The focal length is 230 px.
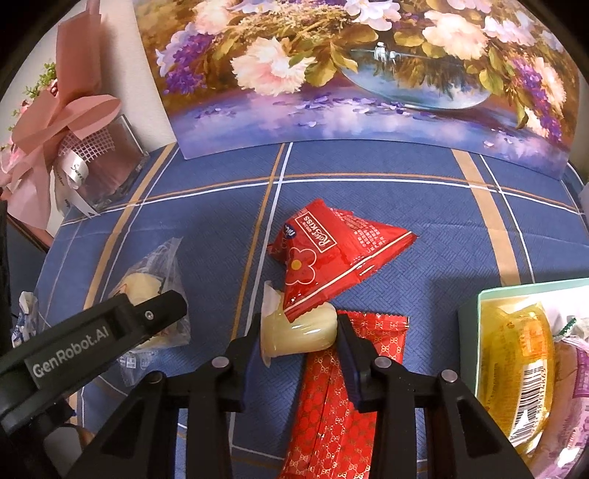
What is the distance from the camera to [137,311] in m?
0.09

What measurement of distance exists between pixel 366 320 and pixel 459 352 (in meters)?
0.07

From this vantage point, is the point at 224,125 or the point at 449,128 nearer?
the point at 449,128

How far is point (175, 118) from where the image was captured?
0.22 metres

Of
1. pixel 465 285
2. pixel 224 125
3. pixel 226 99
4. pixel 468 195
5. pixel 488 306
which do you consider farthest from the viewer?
pixel 224 125

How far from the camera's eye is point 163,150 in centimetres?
31.7

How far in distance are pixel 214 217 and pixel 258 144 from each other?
0.371ft

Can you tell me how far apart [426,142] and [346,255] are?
0.20m

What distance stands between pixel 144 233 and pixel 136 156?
19.9cm

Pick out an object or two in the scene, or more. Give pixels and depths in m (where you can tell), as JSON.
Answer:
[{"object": "yellow packet", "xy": [523, 369]}, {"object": "jelly cup", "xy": [298, 334], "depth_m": 0.103}, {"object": "red triangular packet", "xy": [331, 254], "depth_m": 0.104}, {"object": "mint-green box", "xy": [469, 321], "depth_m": 0.100}, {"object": "long red bar packet", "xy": [331, 387], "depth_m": 0.110}]

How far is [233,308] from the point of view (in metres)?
0.15

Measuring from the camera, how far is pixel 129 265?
0.20m

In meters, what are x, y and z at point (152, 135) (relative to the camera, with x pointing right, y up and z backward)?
(-0.268, 0.229, -0.307)

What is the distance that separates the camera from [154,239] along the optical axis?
20.7 cm

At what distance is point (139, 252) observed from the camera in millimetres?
202

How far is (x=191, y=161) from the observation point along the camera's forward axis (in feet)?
0.88

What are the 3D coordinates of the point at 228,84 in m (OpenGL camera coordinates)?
(-0.077, 0.192, -0.185)

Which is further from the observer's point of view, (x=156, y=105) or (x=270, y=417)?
(x=156, y=105)
